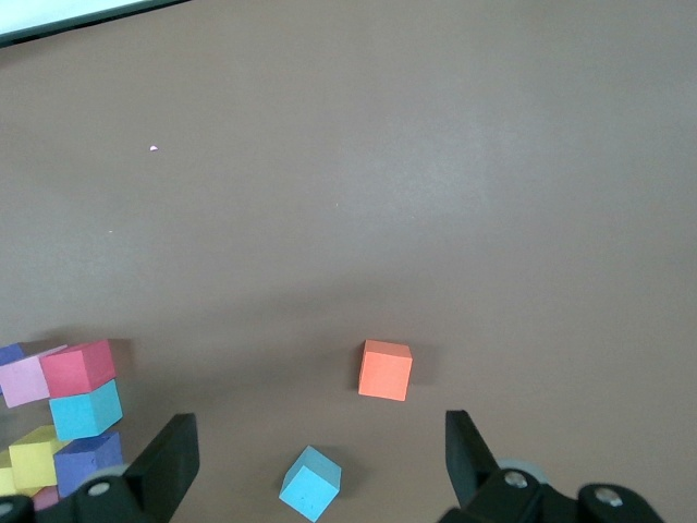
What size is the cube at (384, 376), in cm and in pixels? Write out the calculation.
Physical size: about 7.1 cm
Edge pixels: (381, 396), (389, 344)
Apparent size = sqrt((389 - 381)^2 + (396 - 344)^2) = 53 px
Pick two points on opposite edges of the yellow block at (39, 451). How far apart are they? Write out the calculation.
Physical size: about 8.2 cm
Edge pixels: (36, 429), (45, 485)
Apparent size = sqrt((45 - 36)^2 + (485 - 429)^2) = 57 px
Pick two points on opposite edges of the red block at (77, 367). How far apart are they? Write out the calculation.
Physical size: about 6.4 cm
Edge pixels: (73, 347), (84, 393)
Apparent size = sqrt((84 - 73)^2 + (393 - 347)^2) = 47 px
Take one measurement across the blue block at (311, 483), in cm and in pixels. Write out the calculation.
Physical size: about 7.2 cm
Edge pixels: (290, 468), (332, 499)
Apparent size = sqrt((332 - 290)^2 + (499 - 468)^2) = 52 px
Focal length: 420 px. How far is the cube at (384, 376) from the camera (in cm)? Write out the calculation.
Depth = focal length * physical size / apparent size = 420 * 7.1 / 53 = 56.3 cm
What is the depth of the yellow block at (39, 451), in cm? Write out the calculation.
Depth = focal length * physical size / apparent size = 420 * 8.2 / 57 = 60.4 cm
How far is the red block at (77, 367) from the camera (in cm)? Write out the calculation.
Depth = focal length * physical size / apparent size = 420 * 6.4 / 47 = 57.2 cm
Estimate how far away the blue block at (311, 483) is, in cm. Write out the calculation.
Depth = focal length * physical size / apparent size = 420 * 7.2 / 52 = 58.2 cm
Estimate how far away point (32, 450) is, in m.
0.586
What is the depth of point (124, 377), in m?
0.628
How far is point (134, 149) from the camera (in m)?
0.597
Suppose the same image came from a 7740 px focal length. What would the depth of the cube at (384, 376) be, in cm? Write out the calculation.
Depth = focal length * physical size / apparent size = 7740 * 7.1 / 53 = 1036.9 cm
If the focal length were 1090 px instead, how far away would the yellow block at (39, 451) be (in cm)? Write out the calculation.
Depth = focal length * physical size / apparent size = 1090 * 8.2 / 57 = 156.8 cm
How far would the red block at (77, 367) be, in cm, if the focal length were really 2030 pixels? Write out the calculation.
Depth = focal length * physical size / apparent size = 2030 * 6.4 / 47 = 276.4 cm
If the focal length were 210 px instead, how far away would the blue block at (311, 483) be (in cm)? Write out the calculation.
Depth = focal length * physical size / apparent size = 210 * 7.2 / 52 = 29.1 cm
